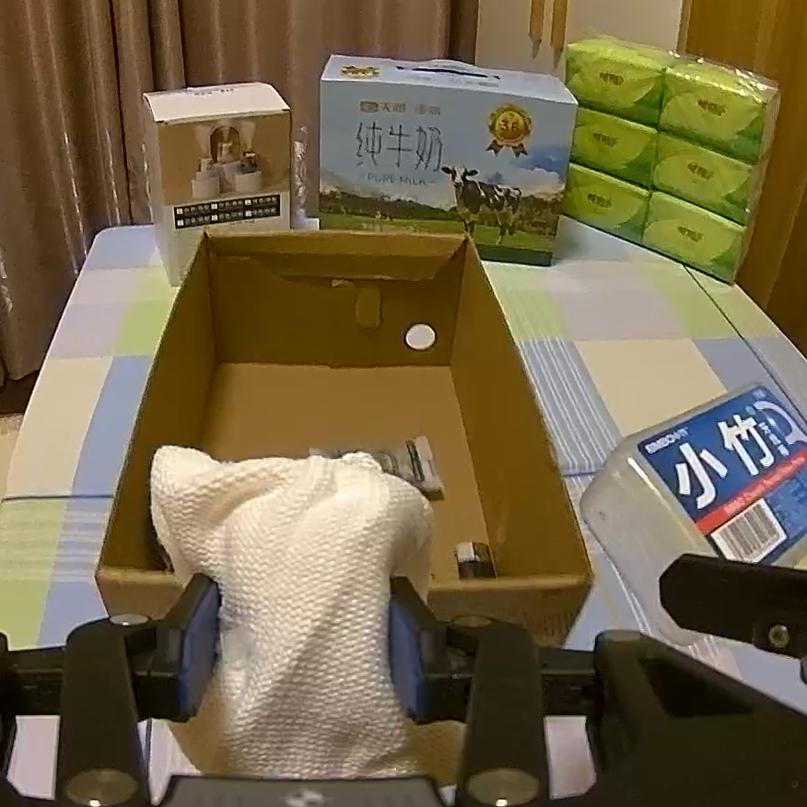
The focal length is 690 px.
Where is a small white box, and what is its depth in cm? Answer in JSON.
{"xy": [217, 144], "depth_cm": 62.2}
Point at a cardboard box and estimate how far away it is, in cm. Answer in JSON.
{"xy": [284, 352], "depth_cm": 59.5}
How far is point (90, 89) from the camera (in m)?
1.401
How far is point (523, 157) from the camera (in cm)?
67.1
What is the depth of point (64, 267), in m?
1.702
